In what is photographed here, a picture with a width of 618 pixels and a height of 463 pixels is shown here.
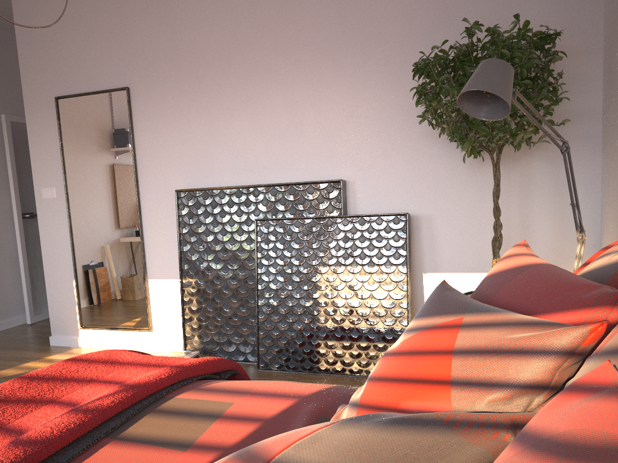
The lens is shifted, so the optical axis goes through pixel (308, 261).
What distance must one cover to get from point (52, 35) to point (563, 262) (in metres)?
4.01

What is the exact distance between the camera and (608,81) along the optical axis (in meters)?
2.81

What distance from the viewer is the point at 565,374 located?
1.03m

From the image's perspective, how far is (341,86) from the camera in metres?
3.44

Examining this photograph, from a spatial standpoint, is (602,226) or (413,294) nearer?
(602,226)

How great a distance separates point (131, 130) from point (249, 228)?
3.97 ft

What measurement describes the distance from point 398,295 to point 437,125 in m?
1.05

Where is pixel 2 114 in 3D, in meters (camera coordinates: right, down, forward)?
(-3.02, -1.45, 5.26)

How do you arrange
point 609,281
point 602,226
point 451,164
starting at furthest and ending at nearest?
point 451,164 > point 602,226 > point 609,281

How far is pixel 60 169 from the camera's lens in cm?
426

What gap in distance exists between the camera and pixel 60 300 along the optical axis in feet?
14.6

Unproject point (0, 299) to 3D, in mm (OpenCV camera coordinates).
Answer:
(-3010, 376, 5222)

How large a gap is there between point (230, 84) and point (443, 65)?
1.54 metres

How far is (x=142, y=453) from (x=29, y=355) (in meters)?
3.45

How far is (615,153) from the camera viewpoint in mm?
2669

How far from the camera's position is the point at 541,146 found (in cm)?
311

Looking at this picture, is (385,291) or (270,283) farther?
(270,283)

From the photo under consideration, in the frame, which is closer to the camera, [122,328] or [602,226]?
[602,226]

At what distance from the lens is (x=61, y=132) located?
13.8ft

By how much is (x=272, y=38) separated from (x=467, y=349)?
9.79 ft

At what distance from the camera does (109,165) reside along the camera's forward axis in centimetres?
409

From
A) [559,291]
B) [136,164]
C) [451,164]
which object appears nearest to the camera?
[559,291]

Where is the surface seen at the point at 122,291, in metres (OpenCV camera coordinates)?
(-1.47, 0.24, 4.21)
